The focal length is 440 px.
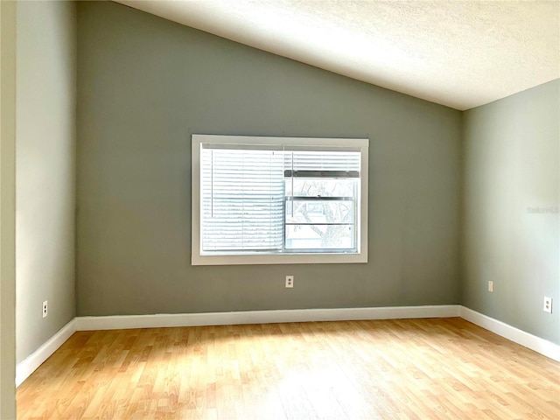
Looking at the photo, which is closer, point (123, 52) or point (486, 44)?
point (486, 44)

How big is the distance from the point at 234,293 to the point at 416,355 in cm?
186

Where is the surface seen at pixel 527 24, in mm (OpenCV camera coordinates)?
(1603, -1206, 2842)

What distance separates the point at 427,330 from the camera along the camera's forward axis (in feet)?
14.3

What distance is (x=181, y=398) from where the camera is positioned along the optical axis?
2785mm

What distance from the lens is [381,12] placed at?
124 inches

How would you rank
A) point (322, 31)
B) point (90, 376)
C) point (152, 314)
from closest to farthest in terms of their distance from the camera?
point (90, 376), point (322, 31), point (152, 314)

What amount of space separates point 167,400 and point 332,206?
2648 millimetres

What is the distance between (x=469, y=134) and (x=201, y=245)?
3.12m

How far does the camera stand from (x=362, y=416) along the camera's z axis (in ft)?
8.41

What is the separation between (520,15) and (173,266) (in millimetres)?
3558

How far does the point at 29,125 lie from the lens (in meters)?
3.17

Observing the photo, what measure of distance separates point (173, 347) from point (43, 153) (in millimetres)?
1915

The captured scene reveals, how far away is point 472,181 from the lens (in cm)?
471

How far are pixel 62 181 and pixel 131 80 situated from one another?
47.6 inches

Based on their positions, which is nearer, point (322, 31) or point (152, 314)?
point (322, 31)

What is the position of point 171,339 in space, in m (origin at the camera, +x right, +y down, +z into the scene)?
(-0.99, 1.18, 3.99)

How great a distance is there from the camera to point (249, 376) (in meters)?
3.16

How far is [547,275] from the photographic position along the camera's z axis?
12.1ft

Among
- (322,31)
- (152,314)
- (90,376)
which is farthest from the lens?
(152,314)

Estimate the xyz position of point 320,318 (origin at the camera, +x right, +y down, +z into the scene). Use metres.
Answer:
(0.43, 1.15, 4.64)

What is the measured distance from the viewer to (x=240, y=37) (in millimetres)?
4344
